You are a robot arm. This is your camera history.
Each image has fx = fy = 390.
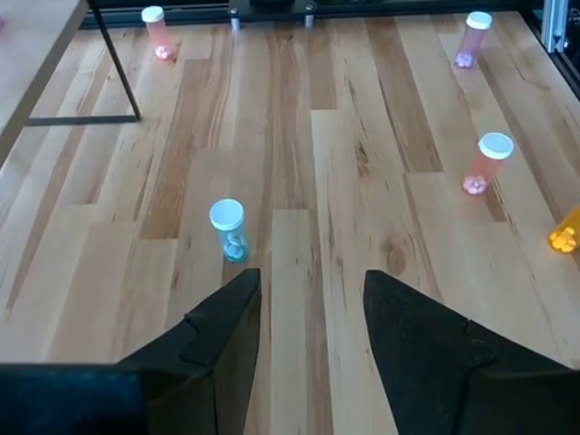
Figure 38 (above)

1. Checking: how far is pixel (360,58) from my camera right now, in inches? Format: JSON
{"answer_in": 20.5}
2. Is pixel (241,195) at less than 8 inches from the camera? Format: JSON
{"answer": false}
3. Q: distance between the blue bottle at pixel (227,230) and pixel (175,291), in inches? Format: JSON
{"answer_in": 3.2}
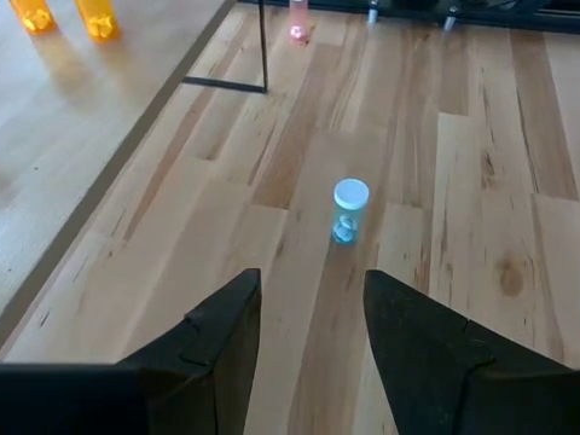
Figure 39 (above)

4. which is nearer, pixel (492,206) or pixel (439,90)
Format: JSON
{"answer": "pixel (492,206)"}
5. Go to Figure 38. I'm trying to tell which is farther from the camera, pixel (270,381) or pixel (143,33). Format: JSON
{"answer": "pixel (143,33)"}
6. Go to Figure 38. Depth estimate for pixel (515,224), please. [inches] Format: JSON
{"answer_in": 14.4}
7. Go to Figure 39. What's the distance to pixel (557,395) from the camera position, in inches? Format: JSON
{"answer_in": 1.7}
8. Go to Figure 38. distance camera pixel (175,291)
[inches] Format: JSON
{"answer_in": 13.2}
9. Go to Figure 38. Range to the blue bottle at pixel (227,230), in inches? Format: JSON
{"answer_in": 12.0}
